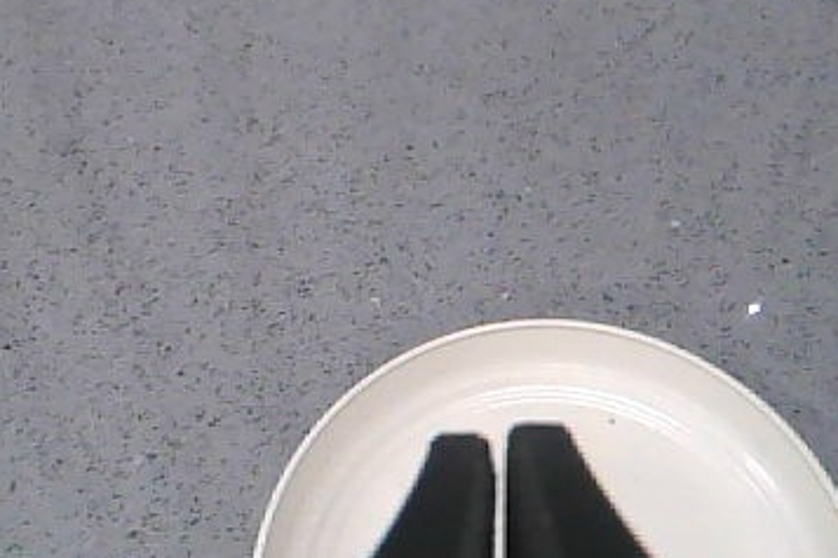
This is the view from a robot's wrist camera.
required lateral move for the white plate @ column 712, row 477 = right
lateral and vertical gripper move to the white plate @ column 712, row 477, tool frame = right: 0.080 meters and down: 0.166 meters
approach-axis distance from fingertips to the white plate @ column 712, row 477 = 0.247 meters
